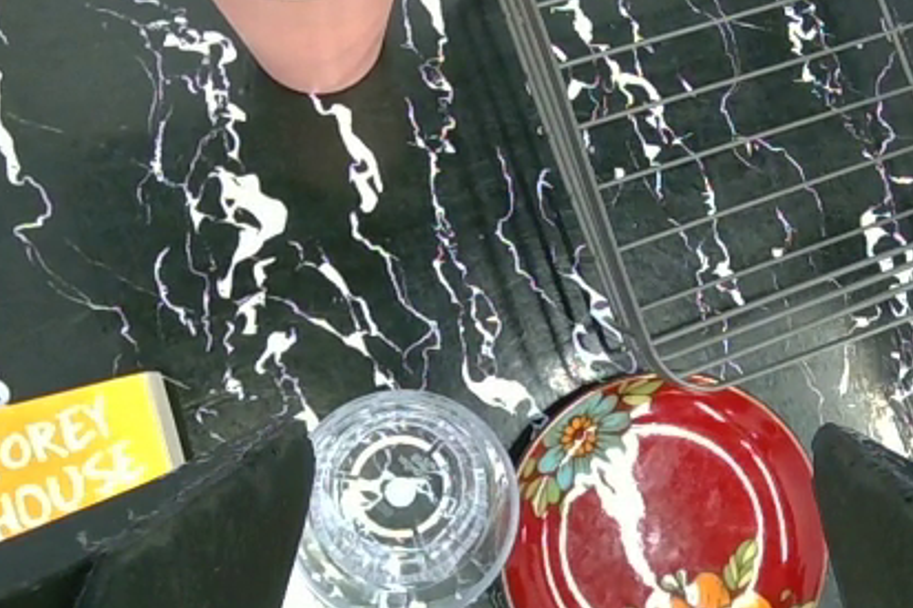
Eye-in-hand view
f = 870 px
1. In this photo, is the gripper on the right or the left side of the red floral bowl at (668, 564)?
Left.
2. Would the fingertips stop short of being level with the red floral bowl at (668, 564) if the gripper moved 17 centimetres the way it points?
No.
